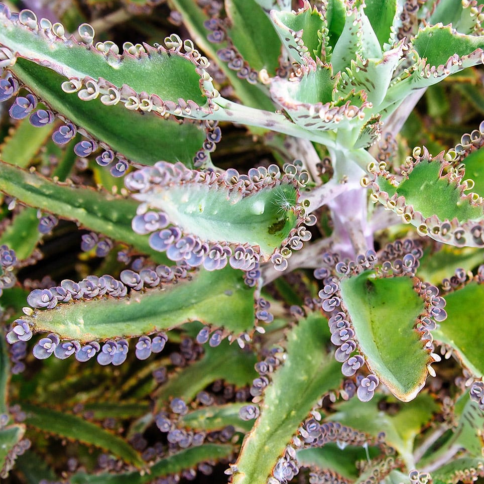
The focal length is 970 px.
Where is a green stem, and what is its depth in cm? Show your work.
Pixel: (267, 121)
Opposite edges: (218, 105), (335, 142)
Apparent span = sqrt((335 - 218)^2 + (142 - 105)^2) = 123 px
Actual span: about 4.0 cm
Distance from the camera = focal length * actual span / apparent span = 970 * 4.0 / 123 = 31.5 cm
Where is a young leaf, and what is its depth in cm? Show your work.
Pixel: (156, 310)
Opposite edges: (34, 324), (252, 296)
Apparent span = sqrt((252 - 34)^2 + (324 - 296)^2) = 220 px
Actual span: about 7.4 cm
Distance from the camera = focal length * actual span / apparent span = 970 * 7.4 / 220 = 32.6 cm
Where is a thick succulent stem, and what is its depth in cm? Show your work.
Pixel: (350, 211)
Opposite edges: (345, 152), (353, 257)
Apparent span = sqrt((353 - 345)^2 + (257 - 152)^2) = 105 px
Actual span: about 3.9 cm
Distance from the camera = focal length * actual span / apparent span = 970 * 3.9 / 105 = 36.0 cm
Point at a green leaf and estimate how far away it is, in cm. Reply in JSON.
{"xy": [96, 62], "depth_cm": 29.8}
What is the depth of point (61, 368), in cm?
44.4
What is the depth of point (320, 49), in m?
0.318
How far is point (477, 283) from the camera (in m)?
0.343
